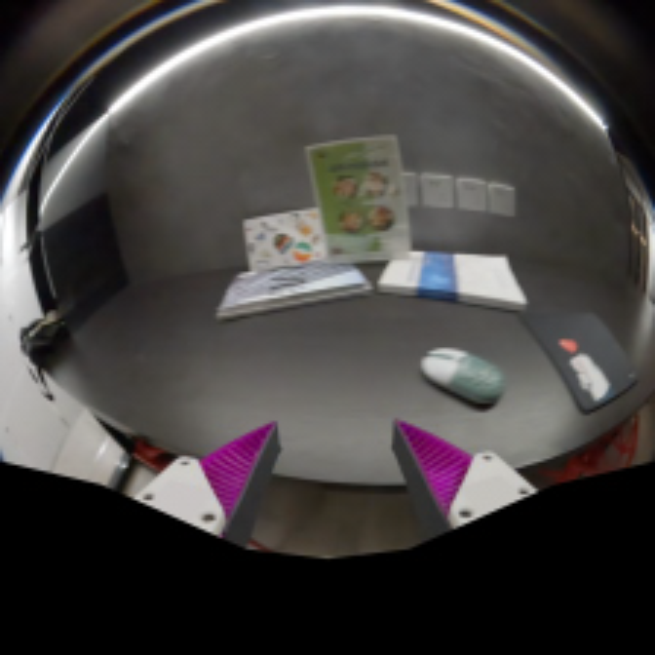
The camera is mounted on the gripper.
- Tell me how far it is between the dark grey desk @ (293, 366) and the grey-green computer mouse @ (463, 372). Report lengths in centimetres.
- 21.4 cm
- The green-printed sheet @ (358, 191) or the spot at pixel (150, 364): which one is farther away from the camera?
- The green-printed sheet @ (358, 191)
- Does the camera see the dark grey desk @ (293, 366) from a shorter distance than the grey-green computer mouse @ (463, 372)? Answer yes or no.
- No
